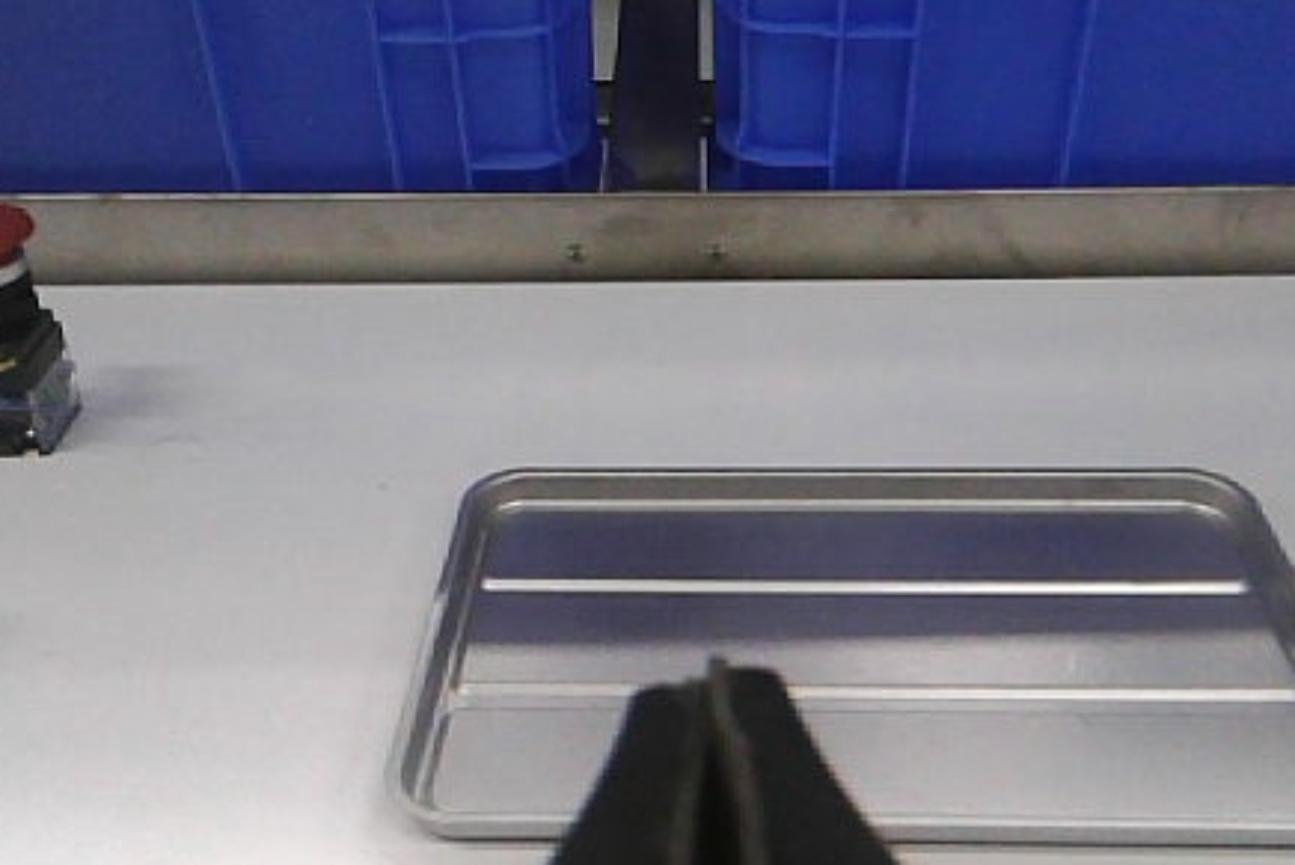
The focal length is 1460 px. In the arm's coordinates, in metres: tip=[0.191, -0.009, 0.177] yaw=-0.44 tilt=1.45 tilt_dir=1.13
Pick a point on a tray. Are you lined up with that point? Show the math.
Tray: at (1026, 658)
Where the gripper would land, going straight down: below the picture
Offset right in the picture ≈ 0.087 m
Offset up in the picture ≈ 0.224 m
Picture right, in the arm's axes = (cos(yaw), sin(yaw)) = (cos(-0.44), sin(-0.44)) = (0.905, -0.426)
Picture up, in the arm's axes = (-sin(yaw), cos(yaw)) = (0.426, 0.905)
Move = offset right × picture right + offset up × picture up = 0.087 × (0.905, -0.426) + 0.224 × (0.426, 0.905) = (0.174, 0.166) m
Target = tip + move = (0.191, -0.009) + (0.174, 0.166) = (0.365, 0.157) m
Length of the move = √(0.174² + 0.166²) = 0.240 m
Lined up (within 0.02 m)? 0.240 ≥ 0.02, so no
